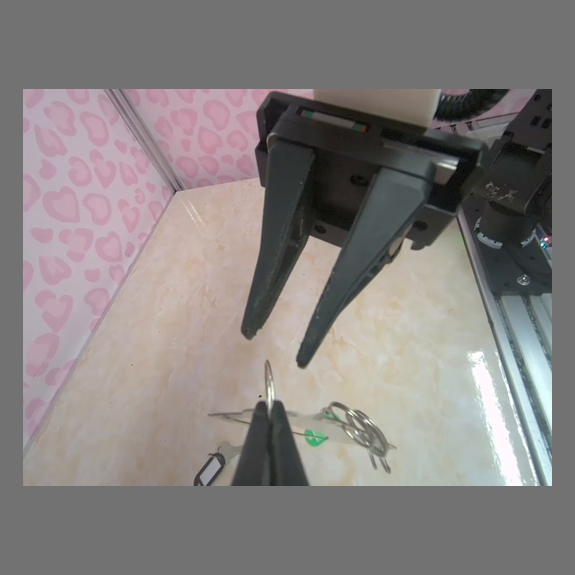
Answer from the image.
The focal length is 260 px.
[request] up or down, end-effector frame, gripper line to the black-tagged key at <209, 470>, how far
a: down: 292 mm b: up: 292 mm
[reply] a
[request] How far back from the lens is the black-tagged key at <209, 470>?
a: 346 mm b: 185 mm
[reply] a
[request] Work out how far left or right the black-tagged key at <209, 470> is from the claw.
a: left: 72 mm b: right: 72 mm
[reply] a
